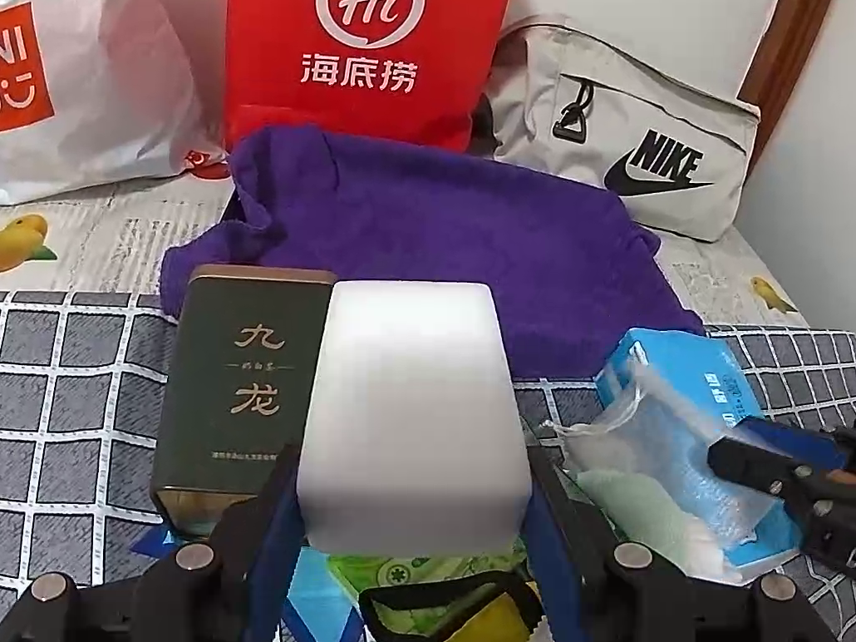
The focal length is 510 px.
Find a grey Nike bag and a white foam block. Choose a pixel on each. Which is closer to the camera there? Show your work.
Grey Nike bag: pixel (579, 109), depth ~ 43.2 cm
White foam block: pixel (413, 454), depth ~ 10.4 cm
Comparison: 10.4 < 43.2
Closer to the camera: white foam block
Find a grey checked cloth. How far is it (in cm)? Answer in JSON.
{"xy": [12, 472], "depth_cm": 19.2}
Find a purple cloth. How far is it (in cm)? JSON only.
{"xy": [570, 270], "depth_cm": 40.0}
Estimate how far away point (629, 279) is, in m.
0.398
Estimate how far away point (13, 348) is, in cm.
22.7
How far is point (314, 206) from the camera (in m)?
0.386
